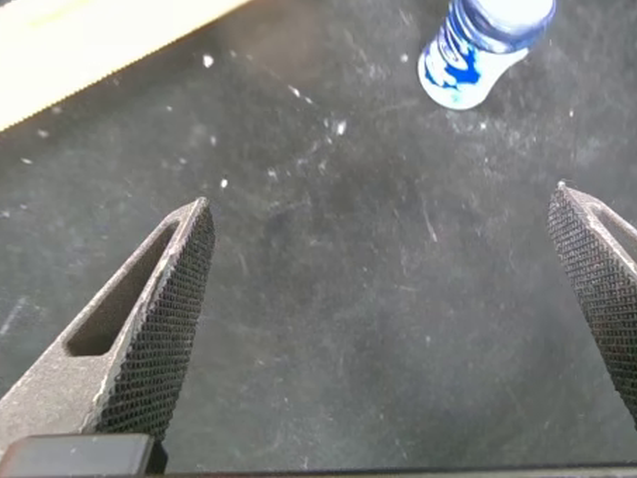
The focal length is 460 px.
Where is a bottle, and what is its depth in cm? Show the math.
Location: (504, 0)
Edge pixels: (448, 14), (523, 56)
Size in the image = √((523 - 448)² + (56 - 14)²) = 86 px
Real size ≈ 4.5 cm
Depth = focal length × real size / size in the image = 460 × 4.5 / 86 = 24.1 cm
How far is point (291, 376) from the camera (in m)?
0.246
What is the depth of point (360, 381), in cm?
25.0
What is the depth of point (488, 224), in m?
0.283
